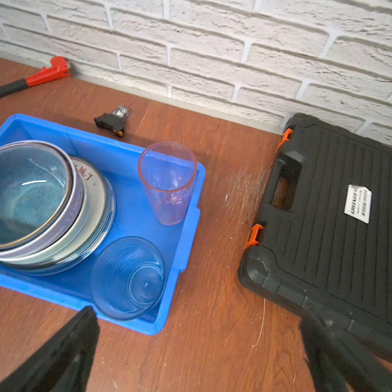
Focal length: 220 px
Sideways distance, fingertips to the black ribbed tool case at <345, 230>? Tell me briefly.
Approximately 24.7 centimeters right.
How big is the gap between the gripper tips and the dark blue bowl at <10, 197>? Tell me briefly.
Around 37.3 centimeters, I'd say.
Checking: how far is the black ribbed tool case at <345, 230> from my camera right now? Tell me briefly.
The camera is 36.2 centimeters from the black ribbed tool case at <345, 230>.
